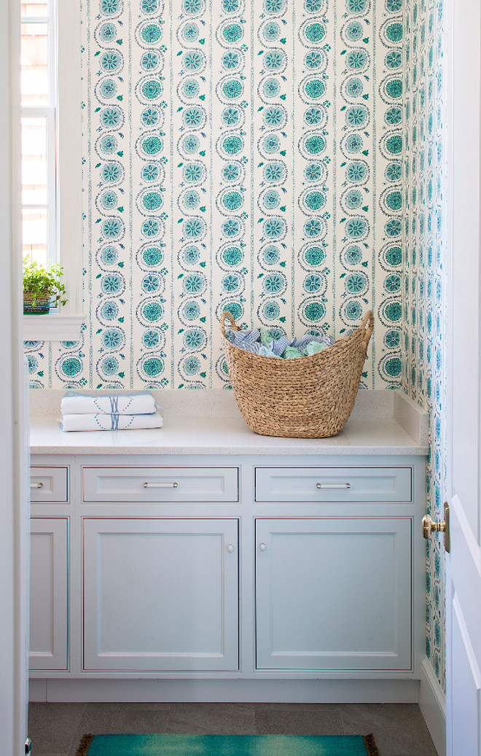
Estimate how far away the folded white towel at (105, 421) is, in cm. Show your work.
Endpoints: (60, 423), (163, 421)
True size ≈ 36.8 cm
Size in pixels = √((163 − 60)² + (423 − 421)²) = 103 px
Focal length ≈ 700 px
Distance = focal length × true size ÷ size in pixels = 700 × 36.8 ÷ 103 = 250.1 cm
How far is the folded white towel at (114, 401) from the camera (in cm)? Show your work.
Endpoints: (60, 404), (156, 403)
True size ≈ 34.5 cm
Size in pixels = √((156 − 60)² + (404 − 403)²) = 96 px
Distance = focal length × true size ÷ size in pixels = 700 × 34.5 ÷ 96 = 251.6 cm
